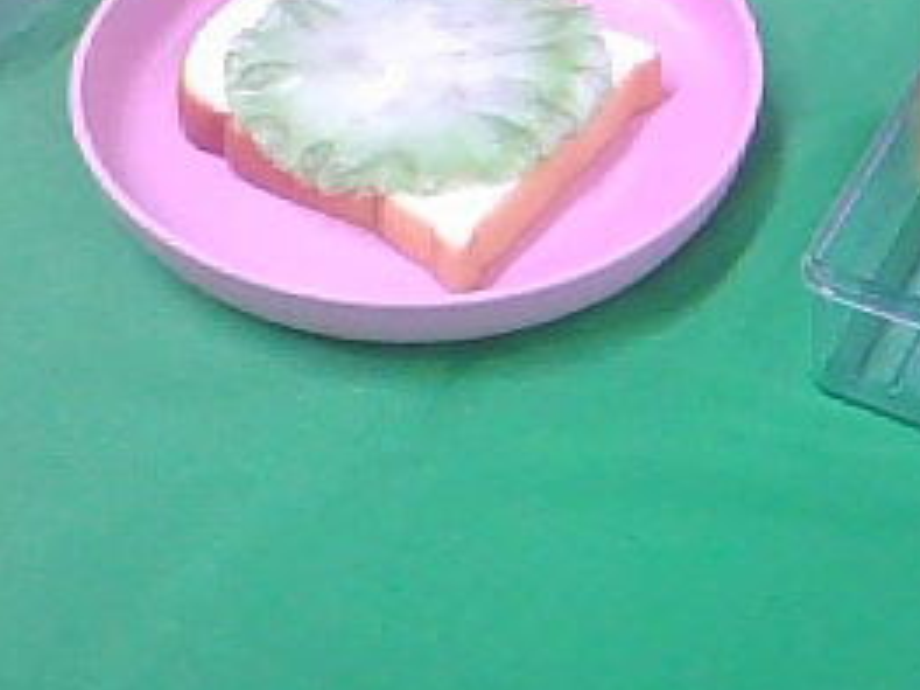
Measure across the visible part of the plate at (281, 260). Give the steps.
Real size ≈ 20.0 cm
Edge pixels: (71, 103), (757, 103)
Size in the image = 757 − 71 = 686 px
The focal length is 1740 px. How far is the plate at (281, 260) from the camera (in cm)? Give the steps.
Depth = focal length × real size / size in the image = 1740 × 20.0 / 686 = 50.7 cm
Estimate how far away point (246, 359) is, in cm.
47.9
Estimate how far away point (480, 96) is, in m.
0.516
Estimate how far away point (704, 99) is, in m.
0.539
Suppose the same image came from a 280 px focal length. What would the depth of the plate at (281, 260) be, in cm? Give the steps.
Depth = focal length × real size / size in the image = 280 × 20.0 / 686 = 8.2 cm
